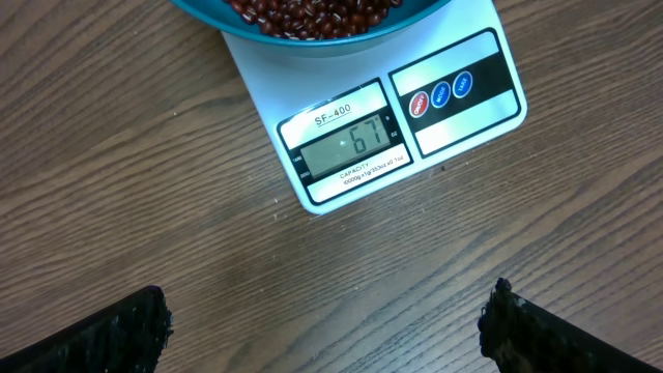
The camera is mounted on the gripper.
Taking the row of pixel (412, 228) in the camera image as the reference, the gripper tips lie below it.
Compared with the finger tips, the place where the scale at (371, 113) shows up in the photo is higher.
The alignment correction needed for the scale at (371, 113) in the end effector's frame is 2.4 cm to the right and 2.3 cm up.
